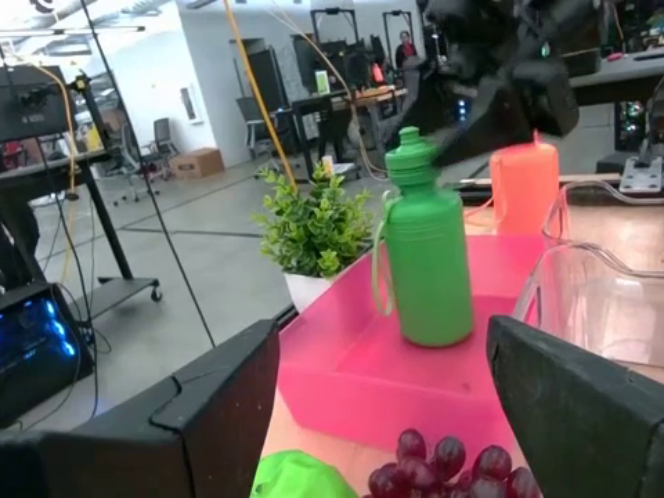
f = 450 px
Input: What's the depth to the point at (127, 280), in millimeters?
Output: Close to 2839mm.
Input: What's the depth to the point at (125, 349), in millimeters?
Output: Close to 2319mm.
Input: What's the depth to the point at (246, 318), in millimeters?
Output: Close to 2287mm.
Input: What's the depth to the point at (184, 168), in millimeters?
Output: Close to 5667mm.
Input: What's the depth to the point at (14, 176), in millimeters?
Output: Close to 2213mm.
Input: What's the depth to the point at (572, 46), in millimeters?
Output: Close to 373mm.
